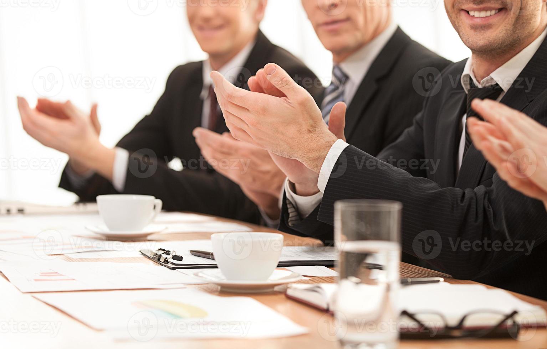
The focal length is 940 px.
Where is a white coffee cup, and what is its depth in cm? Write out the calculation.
Position in the image: (247, 254)
Edges: (213, 253), (280, 255)
Apparent size = √((280 - 213)² + (255 - 253)²) = 67 px
True size ≈ 8.8 cm
Depth = focal length · true size / apparent size = 940 · 8.8 / 67 = 123.5 cm
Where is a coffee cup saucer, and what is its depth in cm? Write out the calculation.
Position in the image: (248, 284)
Edges: (193, 275), (301, 278)
Apparent size = √((301 - 193)² + (278 - 275)²) = 108 px
True size ≈ 13.9 cm
Depth = focal length · true size / apparent size = 940 · 13.9 / 108 = 121.0 cm
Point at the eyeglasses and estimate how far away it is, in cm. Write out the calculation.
Position in the image: (461, 326)
Edges: (400, 326), (520, 325)
Apparent size = √((520 - 400)² + (326 - 325)²) = 120 px
True size ≈ 12.9 cm
Depth = focal length · true size / apparent size = 940 · 12.9 / 120 = 101.0 cm
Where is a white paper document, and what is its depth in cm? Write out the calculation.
Position in the image: (174, 314)
Edges: (36, 297), (305, 330)
Apparent size = √((305 - 36)² + (330 - 297)²) = 271 px
True size ≈ 31.5 cm
Depth = focal length · true size / apparent size = 940 · 31.5 / 271 = 109.3 cm
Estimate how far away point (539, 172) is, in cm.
114.2
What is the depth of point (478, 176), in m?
1.594
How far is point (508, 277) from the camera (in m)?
1.562
